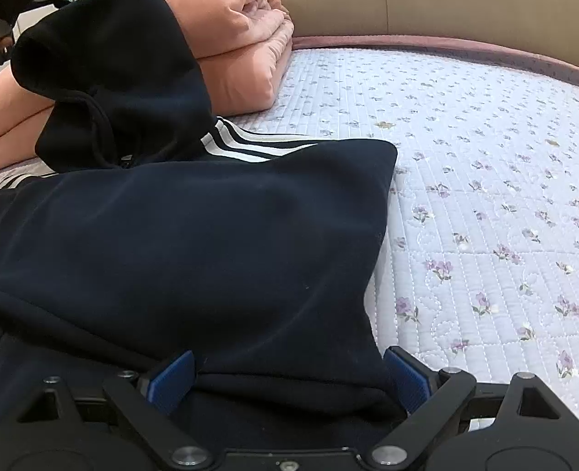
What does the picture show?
A dark garment with white stripes lies on a pale floral quilted surface, with peach-coloured bedding behind it and gripper parts in the foreground.
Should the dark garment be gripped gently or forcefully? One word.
Gently
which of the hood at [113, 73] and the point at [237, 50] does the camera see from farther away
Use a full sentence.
Of the hood at [113, 73] and the point at [237, 50], the camera is farther from the point at [237, 50].
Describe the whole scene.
Dark clothing with white stripes is spread over a white quilted cover with small flowers. Puffy peach-coloured bedding is piled behind it on the left. Black gripper parts with blue sections reach in along the bottom edge.
